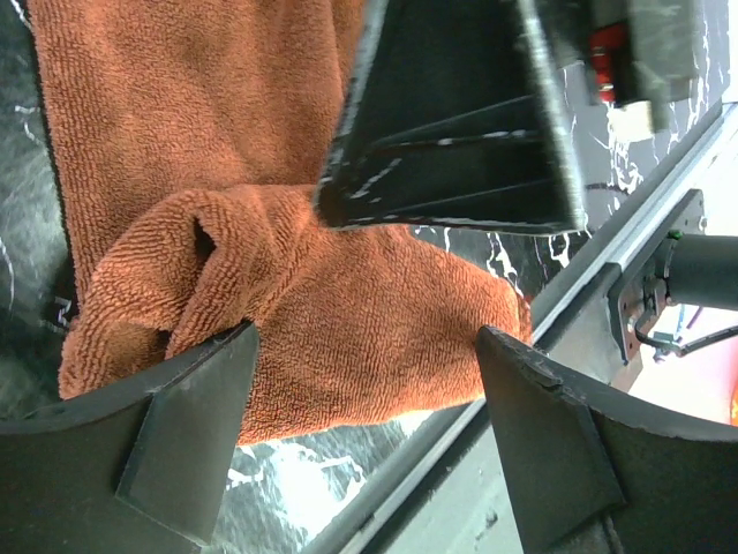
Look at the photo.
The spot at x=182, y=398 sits 92 mm from the camera.
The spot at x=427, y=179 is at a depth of 122 mm.
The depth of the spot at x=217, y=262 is 121 mm.
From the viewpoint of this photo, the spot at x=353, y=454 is 209 mm away.
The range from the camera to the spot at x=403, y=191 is 128 mm.
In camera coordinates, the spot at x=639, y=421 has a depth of 74 mm.
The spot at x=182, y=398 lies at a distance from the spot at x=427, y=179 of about 81 mm.
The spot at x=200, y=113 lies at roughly 148 mm from the camera.
